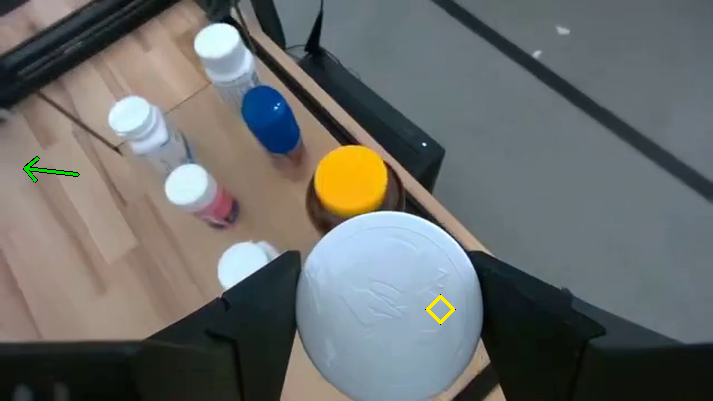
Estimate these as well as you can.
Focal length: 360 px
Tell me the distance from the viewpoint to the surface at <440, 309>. 9.4 centimetres
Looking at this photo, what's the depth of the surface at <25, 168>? 47.5 centimetres
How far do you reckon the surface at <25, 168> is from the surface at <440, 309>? 60.0 centimetres
